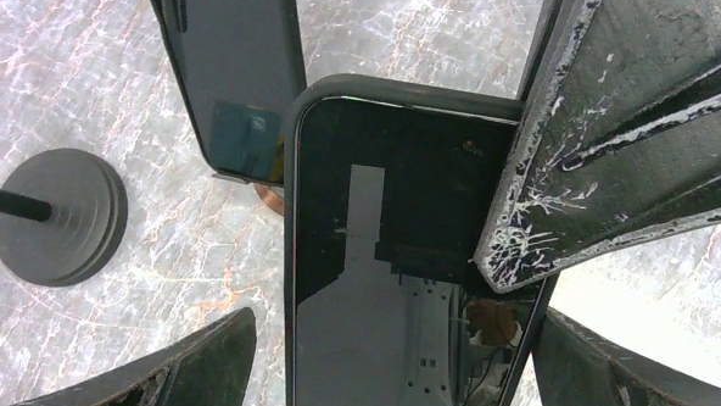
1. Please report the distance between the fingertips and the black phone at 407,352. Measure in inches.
0.4in
